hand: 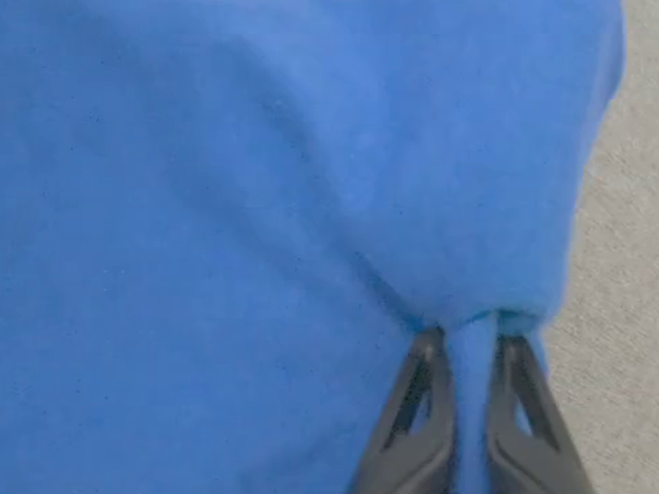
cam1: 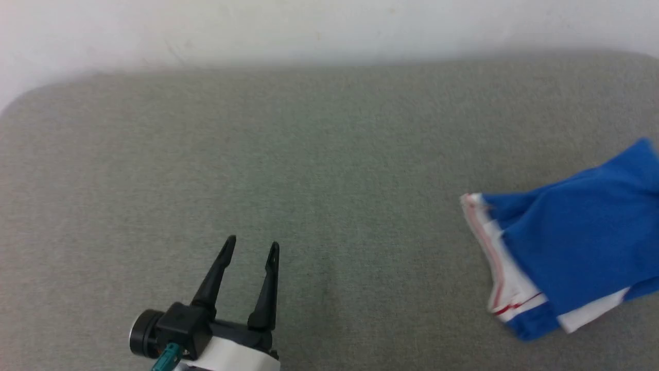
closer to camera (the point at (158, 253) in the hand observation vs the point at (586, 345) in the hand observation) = The point at (158, 253) in the hand observation
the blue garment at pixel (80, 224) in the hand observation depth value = 16.3 centimeters
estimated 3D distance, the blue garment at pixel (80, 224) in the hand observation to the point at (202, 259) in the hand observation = 2.8 centimeters
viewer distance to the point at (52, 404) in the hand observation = 15.4 centimeters
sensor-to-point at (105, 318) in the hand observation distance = 15.9 centimeters
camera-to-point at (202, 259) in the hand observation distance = 15.7 centimeters
